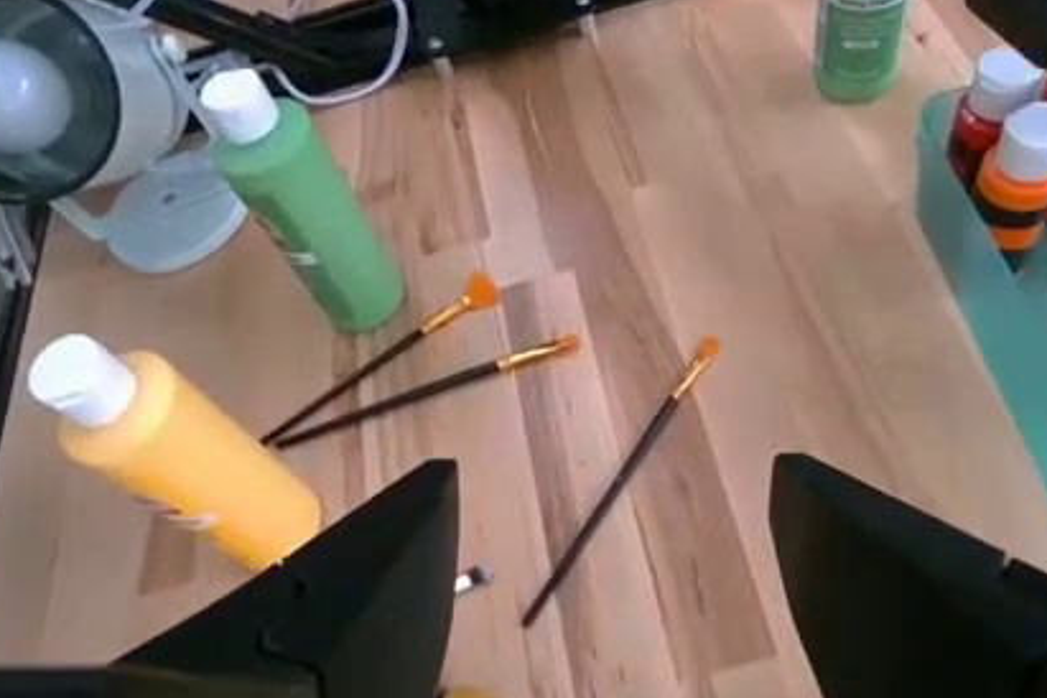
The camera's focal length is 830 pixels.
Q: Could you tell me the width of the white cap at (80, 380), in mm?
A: 34 mm
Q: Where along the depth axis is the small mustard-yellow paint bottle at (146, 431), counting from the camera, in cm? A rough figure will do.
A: 31 cm
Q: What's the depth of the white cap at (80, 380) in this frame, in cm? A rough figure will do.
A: 29 cm
